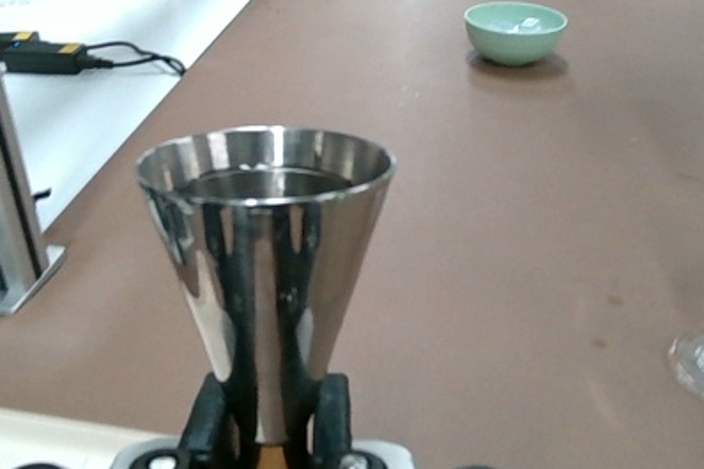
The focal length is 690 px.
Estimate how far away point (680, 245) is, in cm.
56.9
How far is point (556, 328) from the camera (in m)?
0.489
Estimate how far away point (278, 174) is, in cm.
14.0
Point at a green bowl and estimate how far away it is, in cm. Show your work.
Location: (526, 41)
Edge pixels: (467, 33), (561, 33)
Size in pixels = 561 - 467 = 94 px
Real size ≈ 11.8 cm
Depth = focal length × real size / size in pixels = 690 × 11.8 / 94 = 86.6 cm
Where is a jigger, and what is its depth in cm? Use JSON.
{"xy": [266, 209], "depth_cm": 10.3}
